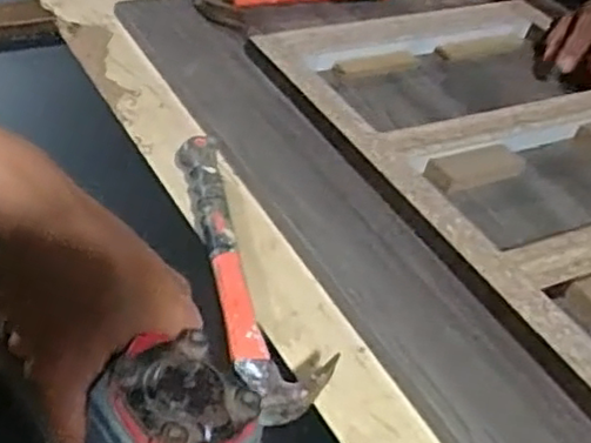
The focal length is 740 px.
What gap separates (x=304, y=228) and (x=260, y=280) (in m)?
0.059

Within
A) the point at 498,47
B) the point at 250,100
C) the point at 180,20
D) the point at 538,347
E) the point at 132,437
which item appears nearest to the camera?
the point at 132,437

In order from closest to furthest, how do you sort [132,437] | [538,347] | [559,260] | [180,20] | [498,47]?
[132,437] → [538,347] → [559,260] → [180,20] → [498,47]

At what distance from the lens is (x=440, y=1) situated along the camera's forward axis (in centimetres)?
94.3

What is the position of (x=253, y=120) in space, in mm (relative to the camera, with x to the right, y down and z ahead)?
(-39, -91, 669)

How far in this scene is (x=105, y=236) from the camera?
286mm

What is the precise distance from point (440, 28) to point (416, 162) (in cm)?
28.2

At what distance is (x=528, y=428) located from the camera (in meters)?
0.498

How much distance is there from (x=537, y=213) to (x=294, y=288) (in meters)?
0.249

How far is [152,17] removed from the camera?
0.794m

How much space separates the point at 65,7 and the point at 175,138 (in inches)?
10.96

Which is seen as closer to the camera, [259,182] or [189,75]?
[259,182]

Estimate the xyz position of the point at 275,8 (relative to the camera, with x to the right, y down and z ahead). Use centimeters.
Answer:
(-2.3, -23.9, 83.1)

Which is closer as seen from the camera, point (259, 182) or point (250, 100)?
point (259, 182)

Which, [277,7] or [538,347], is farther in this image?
[277,7]

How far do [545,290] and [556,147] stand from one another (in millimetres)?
219

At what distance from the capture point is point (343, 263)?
0.572 metres

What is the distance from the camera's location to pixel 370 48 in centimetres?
80.2

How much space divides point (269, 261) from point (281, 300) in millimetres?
39

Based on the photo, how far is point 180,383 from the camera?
0.841 ft

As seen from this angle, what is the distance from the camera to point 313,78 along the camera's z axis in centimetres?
70.8

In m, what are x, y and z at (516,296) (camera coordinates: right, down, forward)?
(0.149, 0.051, 0.559)

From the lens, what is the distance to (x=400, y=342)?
1.755 feet
